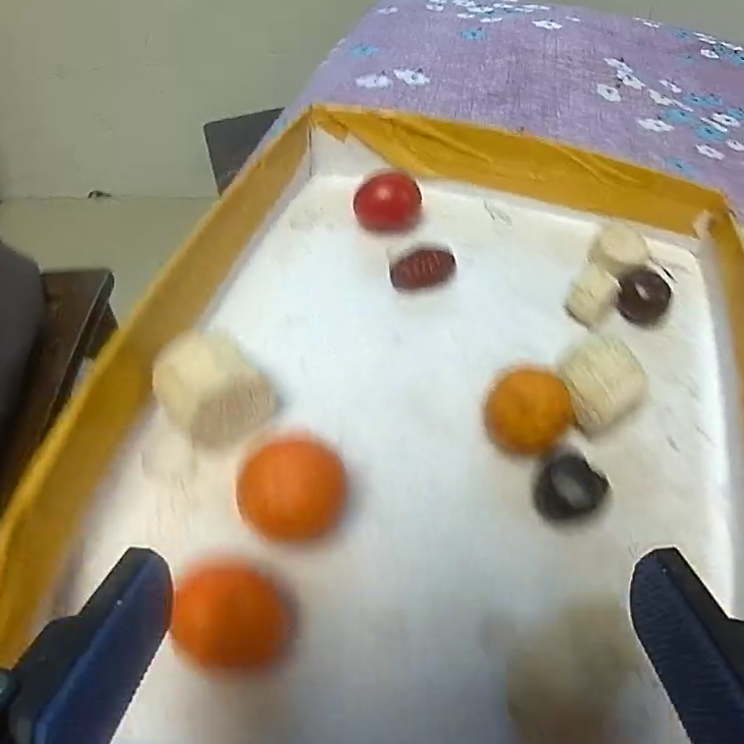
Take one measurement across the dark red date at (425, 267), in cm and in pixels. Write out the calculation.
Actual size ≈ 2.9 cm
Endpoints: (390, 275), (455, 262)
Size in pixels = √((455 - 390)² + (275 - 262)²) = 66 px
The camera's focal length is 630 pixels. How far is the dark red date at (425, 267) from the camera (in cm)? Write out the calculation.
Distance = focal length × actual size / size in pixels = 630 × 2.9 / 66 = 27.7 cm
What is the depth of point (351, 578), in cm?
18.9
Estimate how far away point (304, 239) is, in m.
0.294
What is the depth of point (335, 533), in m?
0.199
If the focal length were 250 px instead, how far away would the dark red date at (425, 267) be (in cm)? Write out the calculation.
Distance = focal length × actual size / size in pixels = 250 × 2.9 / 66 = 11.0 cm
